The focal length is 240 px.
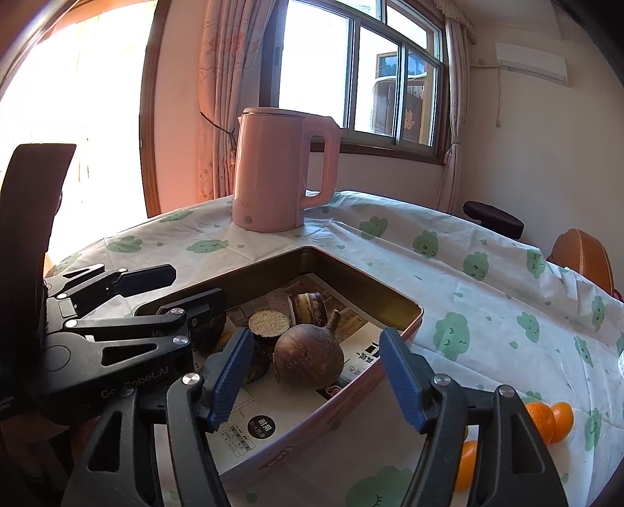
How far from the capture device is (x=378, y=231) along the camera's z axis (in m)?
0.398

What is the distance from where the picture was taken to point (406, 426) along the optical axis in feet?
0.443

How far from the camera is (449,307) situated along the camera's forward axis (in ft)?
0.825

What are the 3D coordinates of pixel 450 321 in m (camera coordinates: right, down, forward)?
(0.151, 0.059, 0.231)

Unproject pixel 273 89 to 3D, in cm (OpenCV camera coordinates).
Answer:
(-20.2, -87.3, 91.9)

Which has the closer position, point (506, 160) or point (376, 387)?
point (376, 387)

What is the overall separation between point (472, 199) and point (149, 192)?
8.584 feet

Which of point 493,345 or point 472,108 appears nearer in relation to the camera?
point 493,345

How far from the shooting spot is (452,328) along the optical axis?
221 millimetres

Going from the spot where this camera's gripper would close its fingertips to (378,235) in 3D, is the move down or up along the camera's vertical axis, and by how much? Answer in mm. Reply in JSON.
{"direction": "up", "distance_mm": 93}

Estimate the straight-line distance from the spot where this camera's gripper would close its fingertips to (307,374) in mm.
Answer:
31

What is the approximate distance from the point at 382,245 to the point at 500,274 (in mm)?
204

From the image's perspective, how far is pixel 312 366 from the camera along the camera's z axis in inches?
5.45

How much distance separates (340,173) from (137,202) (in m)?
1.121

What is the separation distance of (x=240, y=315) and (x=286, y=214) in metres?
0.231

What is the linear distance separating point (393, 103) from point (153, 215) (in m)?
1.767

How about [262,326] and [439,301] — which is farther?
[439,301]

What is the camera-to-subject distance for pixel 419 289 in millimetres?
277

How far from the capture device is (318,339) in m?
0.147

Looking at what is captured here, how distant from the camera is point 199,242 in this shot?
0.360 metres

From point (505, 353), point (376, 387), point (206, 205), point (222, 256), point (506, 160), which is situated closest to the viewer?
point (376, 387)

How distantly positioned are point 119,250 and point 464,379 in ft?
1.562

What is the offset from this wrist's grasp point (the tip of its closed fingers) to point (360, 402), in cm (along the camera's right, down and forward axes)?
(3.3, 6.1, 2.4)

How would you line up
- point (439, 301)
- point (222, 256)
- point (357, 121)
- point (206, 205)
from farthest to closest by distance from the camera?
point (357, 121), point (206, 205), point (222, 256), point (439, 301)

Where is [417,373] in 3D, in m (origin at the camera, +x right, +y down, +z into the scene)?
(0.038, 0.039, 0.078)

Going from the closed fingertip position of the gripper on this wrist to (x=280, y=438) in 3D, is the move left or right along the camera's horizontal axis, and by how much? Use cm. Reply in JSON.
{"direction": "left", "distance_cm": 1.7}

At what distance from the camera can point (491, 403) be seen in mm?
58
